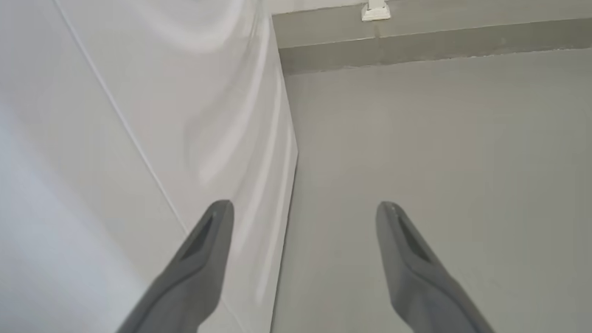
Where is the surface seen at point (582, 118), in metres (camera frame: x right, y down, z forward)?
(0.487, -0.082, 0.615)

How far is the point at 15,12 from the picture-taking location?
130 mm

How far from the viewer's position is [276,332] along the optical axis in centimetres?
44.5

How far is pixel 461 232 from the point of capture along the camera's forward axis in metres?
0.494

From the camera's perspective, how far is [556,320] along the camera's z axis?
1.270 ft

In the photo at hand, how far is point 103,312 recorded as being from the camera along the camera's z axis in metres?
0.226

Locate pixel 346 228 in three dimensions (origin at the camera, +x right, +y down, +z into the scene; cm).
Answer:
(7.6, 9.4, 54.1)

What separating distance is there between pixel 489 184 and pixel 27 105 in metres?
0.573

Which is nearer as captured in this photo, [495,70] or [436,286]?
[436,286]

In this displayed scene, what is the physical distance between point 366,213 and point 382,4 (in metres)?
0.629

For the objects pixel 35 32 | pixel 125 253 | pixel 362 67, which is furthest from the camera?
pixel 362 67

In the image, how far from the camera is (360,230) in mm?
531

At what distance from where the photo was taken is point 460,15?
863mm

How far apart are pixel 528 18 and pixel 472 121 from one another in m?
0.328

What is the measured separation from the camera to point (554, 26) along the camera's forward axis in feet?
2.540

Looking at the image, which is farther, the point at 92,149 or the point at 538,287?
the point at 538,287

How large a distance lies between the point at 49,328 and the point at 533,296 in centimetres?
48.4

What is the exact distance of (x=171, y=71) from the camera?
237 millimetres

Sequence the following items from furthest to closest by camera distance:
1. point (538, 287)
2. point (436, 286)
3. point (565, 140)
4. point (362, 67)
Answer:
point (362, 67)
point (565, 140)
point (538, 287)
point (436, 286)

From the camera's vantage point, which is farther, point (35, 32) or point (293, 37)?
point (293, 37)

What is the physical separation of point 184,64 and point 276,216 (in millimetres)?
289

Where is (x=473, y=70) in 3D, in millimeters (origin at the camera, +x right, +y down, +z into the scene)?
(375, -202, 776)

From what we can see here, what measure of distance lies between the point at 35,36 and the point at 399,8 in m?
0.954
